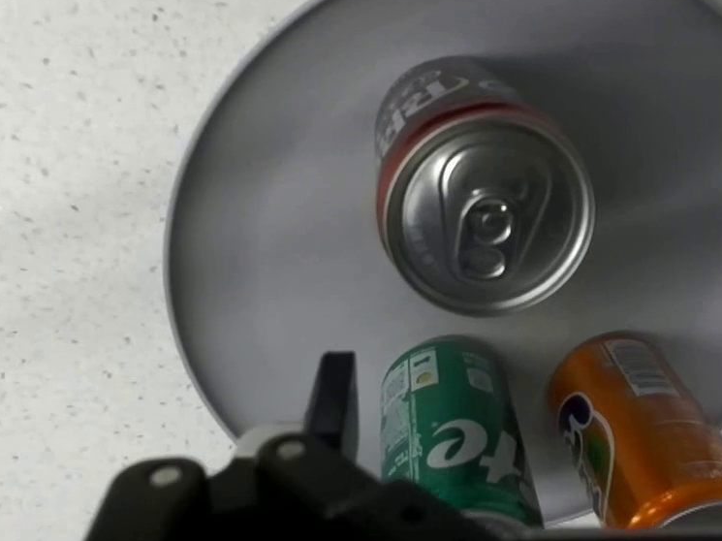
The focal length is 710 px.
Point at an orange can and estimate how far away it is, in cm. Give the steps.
Pixel: (664, 472)
Endpoints: (593, 506), (705, 423)
Apparent span = sqrt((705 - 593)^2 + (506 - 423)^2) = 139 px
Physical span ≈ 5.1 cm
Distance = focal length * physical span / apparent span = 710 * 5.1 / 139 = 26.1 cm
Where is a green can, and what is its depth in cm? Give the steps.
Pixel: (453, 448)
Endpoints: (382, 460), (517, 426)
Apparent span = sqrt((517 - 382)^2 + (460 - 426)^2) = 139 px
Physical span ≈ 5.3 cm
Distance = focal length * physical span / apparent span = 710 * 5.3 / 139 = 27.1 cm
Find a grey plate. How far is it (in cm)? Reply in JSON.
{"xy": [595, 31], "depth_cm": 25.9}
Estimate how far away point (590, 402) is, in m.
0.288
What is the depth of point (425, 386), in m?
0.281
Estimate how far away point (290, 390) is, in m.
0.316
